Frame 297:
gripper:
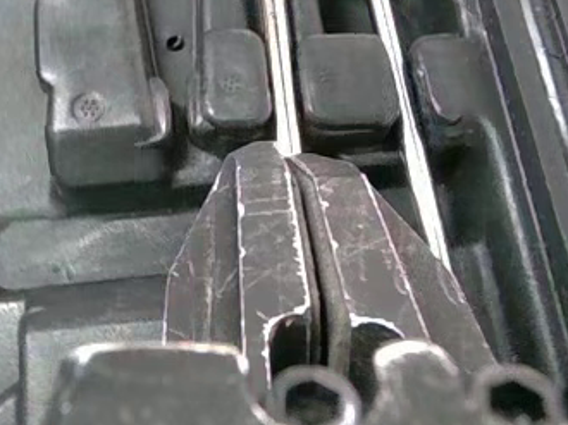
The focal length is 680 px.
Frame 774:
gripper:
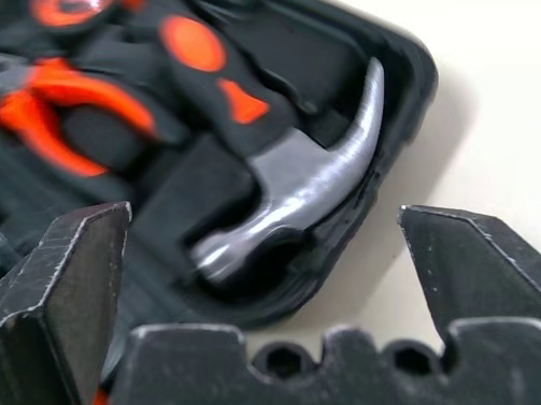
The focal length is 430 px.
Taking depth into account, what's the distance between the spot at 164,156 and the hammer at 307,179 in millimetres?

60 mm.

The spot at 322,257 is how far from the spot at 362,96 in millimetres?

70 mm.

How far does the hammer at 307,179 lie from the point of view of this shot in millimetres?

158 mm.

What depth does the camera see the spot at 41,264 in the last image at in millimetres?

63 mm.

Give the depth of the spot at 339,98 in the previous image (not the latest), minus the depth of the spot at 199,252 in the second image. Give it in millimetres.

-24 mm.

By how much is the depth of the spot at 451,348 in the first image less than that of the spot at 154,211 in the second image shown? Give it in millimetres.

96 mm.

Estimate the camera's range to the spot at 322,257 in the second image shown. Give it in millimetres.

144 mm.

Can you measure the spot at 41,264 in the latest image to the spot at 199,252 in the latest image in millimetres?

89 mm.

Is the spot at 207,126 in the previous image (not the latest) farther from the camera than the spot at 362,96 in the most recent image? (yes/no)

No.

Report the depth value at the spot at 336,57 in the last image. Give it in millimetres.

181 mm.

